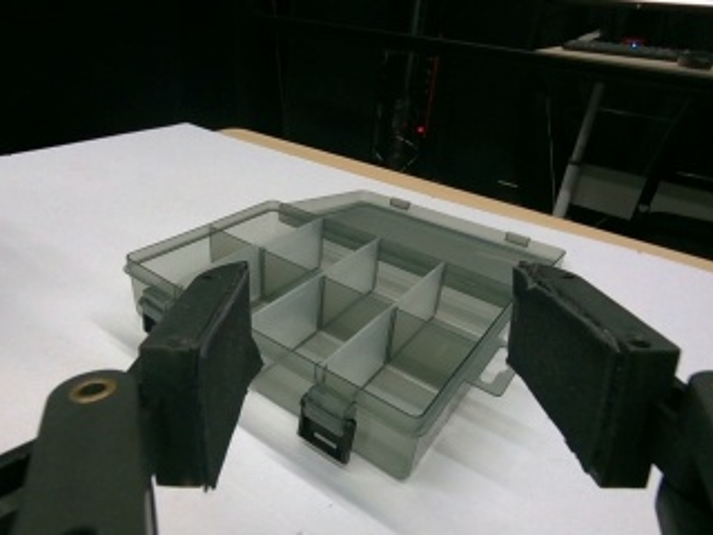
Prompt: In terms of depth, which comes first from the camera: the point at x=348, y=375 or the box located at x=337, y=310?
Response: point at x=348, y=375

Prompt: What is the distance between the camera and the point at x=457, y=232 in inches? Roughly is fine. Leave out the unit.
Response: 17

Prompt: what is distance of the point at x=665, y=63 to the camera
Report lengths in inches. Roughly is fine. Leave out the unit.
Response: 44

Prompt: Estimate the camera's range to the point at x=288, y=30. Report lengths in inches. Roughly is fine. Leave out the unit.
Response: 50

